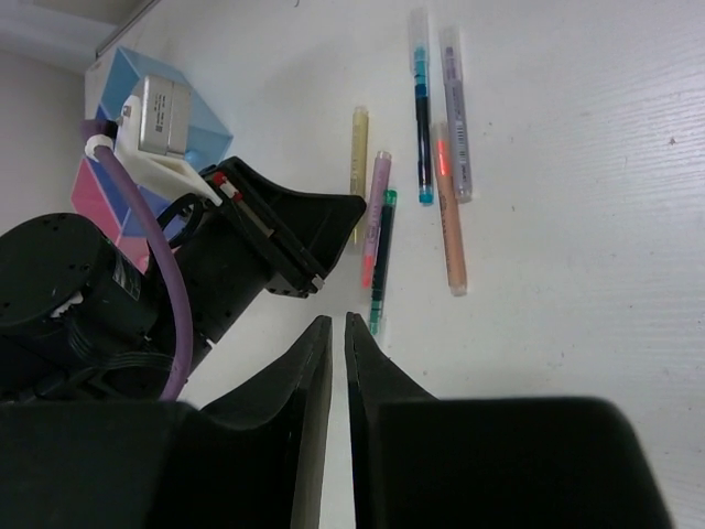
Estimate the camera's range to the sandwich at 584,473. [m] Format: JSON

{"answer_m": null}

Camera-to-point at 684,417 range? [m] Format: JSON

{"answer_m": 0.218}

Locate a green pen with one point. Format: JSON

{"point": [383, 254]}

